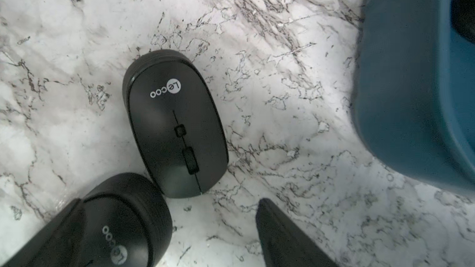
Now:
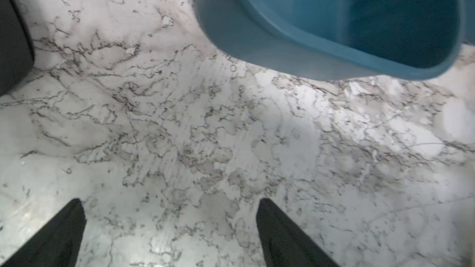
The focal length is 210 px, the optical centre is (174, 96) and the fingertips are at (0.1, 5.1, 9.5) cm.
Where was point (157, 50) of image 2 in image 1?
[314, 154]
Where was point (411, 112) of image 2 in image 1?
out of view
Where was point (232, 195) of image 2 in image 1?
out of view
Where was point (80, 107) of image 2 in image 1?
[251, 202]
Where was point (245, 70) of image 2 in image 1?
[403, 181]
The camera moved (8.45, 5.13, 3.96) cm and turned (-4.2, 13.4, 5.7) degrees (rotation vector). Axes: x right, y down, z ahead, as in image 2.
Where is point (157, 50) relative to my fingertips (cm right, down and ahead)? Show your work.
Match in image 1: (314, 154)
Lens distortion: small
With the camera's turn undone = (314, 154) rotated by (4.2, -13.4, -5.7) degrees = (254, 122)
Shift in x = 254 - 157 = 97 px
Pixels from centre = 254 - 174 = 80 px
Depth = (focal length * move right - pixels from centre * move ahead) / shift = (210 * 8.45 - 80 * 3.96) / 97 = (1774.5 - 316.8) / 97 = 1457.7 / 97 = 15.0 cm
Right of the camera: about -1.2 cm
Down from the camera: about -3.0 cm
From the fingertips = (right, down, depth) - fingertips = (-1.2, -3.0, 15.0) - (0.1, 5.1, 9.5) = (-1.3, -8.1, 5.5) cm
Between the fingers? no
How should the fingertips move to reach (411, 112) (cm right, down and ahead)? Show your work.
Match in image 1: out of view, so can't triangulate
Depth: about 20.5 cm
Right of the camera = (x - centre x) * depth / focal length = (411 - 174) * 20.5 / 210 = 23.1 cm
Down from the camera = (y - centre y) * depth / focal length = (112 - 96) * 20.5 / 210 = 1.6 cm
From the fingertips = (right, down, depth) - fingertips = (23.1, 1.6, 20.5) - (0.1, 5.1, 9.5) = (23.0, -3.5, 11.0) cm
Between the fingers? no
